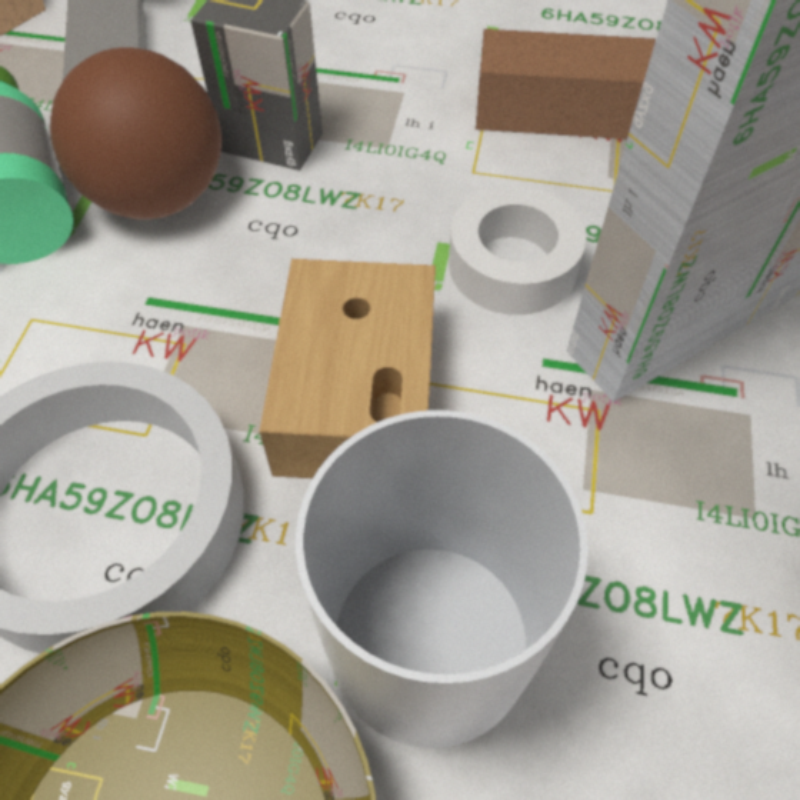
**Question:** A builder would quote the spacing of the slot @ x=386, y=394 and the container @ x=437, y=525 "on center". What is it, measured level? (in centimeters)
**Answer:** 7.3

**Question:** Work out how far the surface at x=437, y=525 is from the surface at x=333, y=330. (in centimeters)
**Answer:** 7.7

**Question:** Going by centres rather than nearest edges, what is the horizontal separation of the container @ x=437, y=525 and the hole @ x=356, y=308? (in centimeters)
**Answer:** 11.1

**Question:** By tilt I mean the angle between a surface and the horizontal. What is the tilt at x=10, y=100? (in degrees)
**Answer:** 38

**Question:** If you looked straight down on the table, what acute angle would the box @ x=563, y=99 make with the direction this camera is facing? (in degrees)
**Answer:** 84

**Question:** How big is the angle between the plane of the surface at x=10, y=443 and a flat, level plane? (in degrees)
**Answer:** 90

